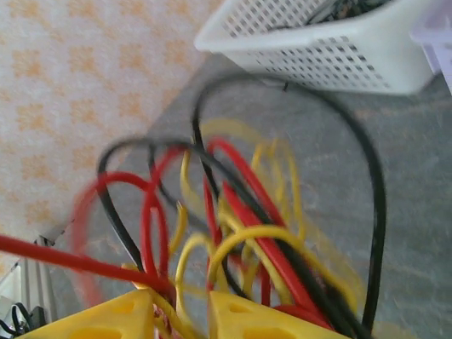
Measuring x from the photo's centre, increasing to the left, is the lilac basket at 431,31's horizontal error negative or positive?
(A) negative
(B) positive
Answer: (A) negative
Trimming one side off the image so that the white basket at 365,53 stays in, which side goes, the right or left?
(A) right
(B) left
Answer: (B) left
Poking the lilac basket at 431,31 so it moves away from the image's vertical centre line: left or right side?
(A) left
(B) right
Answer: (A) left
